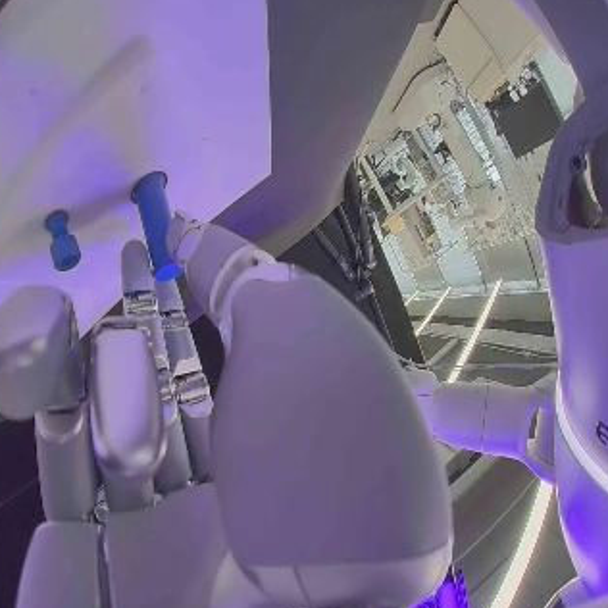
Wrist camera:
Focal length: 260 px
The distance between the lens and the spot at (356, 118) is 0.26 m.
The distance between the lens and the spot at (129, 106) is 0.08 m.
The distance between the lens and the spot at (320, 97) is 0.18 m.
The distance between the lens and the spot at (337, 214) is 0.75 m.
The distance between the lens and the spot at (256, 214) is 0.31 m.
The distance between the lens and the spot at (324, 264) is 0.71 m.
